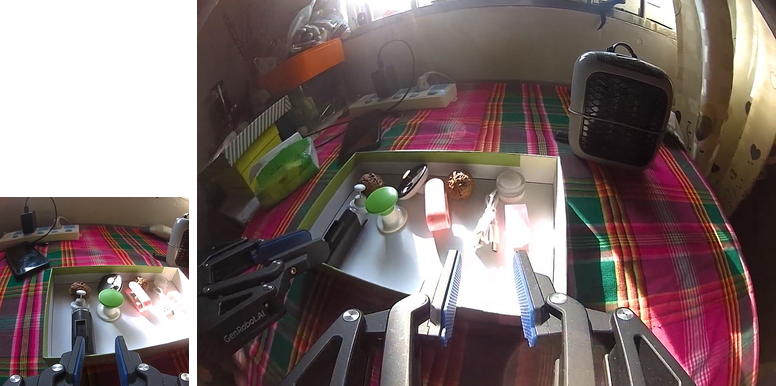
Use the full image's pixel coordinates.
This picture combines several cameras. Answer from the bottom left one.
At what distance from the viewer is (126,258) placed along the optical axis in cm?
33.0

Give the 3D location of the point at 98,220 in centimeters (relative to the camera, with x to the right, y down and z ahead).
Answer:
(1.5, -28.5, 51.7)

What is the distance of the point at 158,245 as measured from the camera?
1.385 feet

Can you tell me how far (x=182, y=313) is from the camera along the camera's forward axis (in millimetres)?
207

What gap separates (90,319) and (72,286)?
0.195 ft

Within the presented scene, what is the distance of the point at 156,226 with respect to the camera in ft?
1.52

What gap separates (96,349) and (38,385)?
109 millimetres

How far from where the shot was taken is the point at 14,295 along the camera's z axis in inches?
8.55

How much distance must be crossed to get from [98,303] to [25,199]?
1.589ft

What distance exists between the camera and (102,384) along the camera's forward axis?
13.0cm

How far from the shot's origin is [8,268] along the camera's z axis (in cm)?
27.8

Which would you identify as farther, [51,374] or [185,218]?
[185,218]

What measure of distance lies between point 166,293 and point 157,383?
0.22 meters

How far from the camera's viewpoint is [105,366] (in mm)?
145

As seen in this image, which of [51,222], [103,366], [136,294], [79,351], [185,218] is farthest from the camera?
[51,222]

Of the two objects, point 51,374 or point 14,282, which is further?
point 14,282

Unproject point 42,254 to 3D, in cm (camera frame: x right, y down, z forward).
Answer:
(-12.6, -9.3, 32.2)

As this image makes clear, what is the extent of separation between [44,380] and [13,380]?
20mm

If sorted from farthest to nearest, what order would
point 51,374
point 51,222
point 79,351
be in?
point 51,222 > point 79,351 > point 51,374

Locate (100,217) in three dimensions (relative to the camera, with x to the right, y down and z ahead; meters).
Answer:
(0.021, -0.294, 0.509)

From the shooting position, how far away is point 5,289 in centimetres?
22.8

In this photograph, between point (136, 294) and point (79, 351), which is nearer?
point (79, 351)

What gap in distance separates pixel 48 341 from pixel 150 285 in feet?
0.67
